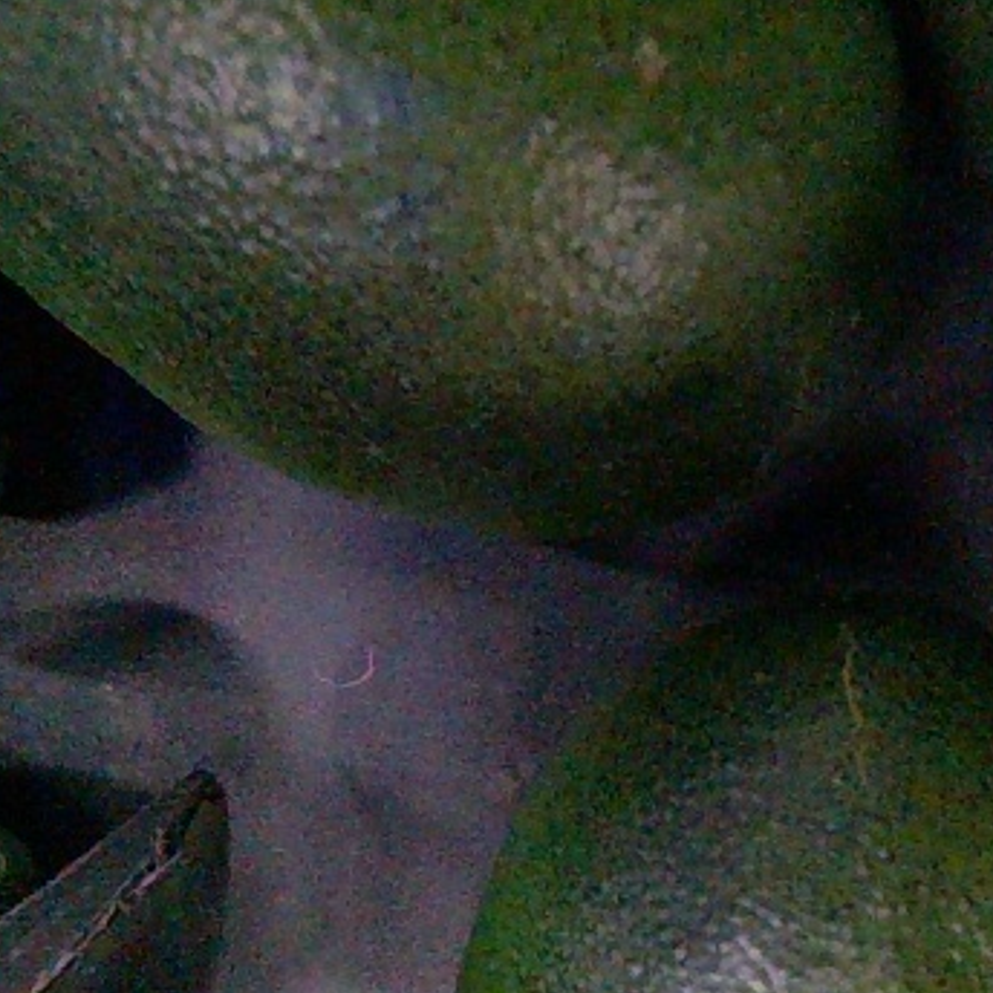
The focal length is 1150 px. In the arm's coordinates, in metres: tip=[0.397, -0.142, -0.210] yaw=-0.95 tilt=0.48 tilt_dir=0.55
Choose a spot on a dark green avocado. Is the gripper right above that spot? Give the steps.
Dark green avocado: pixel (835, 956)
Going straight down, the gripper lands at: (694, 822)
Error right in the image ~ 0.004 m
Error up in the image ~ 0.002 m
Image right, in the arm's axes = (cos(yaw), sin(yaw)) = (cos(-0.95), sin(-0.95)) = (0.582, -0.813)
Image up, in the arm's axes = (-sin(yaw), cos(yaw)) = (0.813, 0.582)
Move = error right * image right + error up * image up = 0.004 * (0.582, -0.813) + 0.002 * (0.813, 0.582) = (0.004, -0.002) m
Goal = tip + move = (0.397, -0.142) + (0.004, -0.002) = (0.401, -0.144) m
Distance to move = sqrt(0.004**2 + (-0.002)**2) = 0.004 m
Lined up (within 0.02 m)? 0.004 < 0.02, so yes
